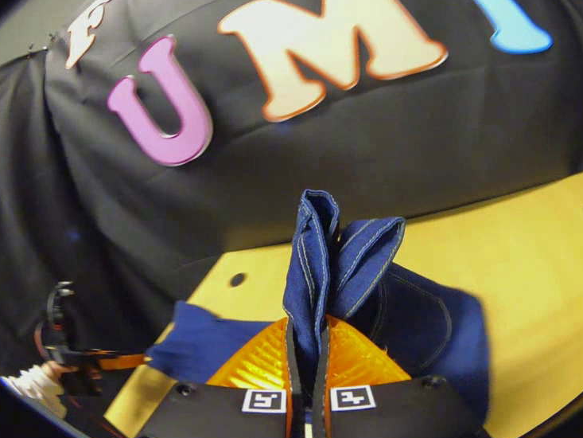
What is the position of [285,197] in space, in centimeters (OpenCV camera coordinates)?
(-1.3, -5.6, 57.3)

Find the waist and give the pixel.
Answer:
[326,257]

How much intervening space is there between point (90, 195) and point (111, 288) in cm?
39.3

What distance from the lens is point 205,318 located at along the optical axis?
52.9 centimetres

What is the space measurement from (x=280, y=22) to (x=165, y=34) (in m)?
0.28

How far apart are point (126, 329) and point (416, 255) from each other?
102.4cm

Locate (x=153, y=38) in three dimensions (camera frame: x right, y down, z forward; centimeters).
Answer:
(-33.5, -46.4, 37.6)

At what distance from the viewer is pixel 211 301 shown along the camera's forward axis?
59.3 centimetres

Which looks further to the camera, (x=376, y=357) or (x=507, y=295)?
(x=507, y=295)

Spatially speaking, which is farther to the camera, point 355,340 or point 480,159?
point 480,159

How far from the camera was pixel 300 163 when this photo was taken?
0.52m

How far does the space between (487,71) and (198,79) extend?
23.27 inches

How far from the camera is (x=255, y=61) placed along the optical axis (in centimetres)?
40.0

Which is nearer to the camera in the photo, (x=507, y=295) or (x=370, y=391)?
(x=370, y=391)

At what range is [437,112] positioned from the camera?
0.38 m

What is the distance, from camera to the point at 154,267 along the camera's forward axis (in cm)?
83.6

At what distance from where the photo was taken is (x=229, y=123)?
491mm

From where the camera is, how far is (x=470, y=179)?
0.45 metres
